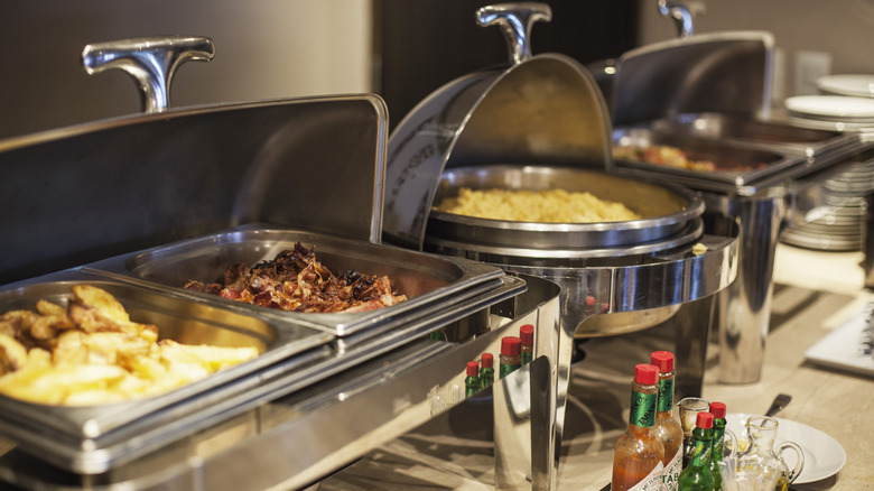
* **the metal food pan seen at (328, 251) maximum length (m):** 0.38
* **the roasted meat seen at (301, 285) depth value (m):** 1.32
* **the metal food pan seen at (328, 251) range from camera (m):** 1.40
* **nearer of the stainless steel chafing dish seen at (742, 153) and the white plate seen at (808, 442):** white plate
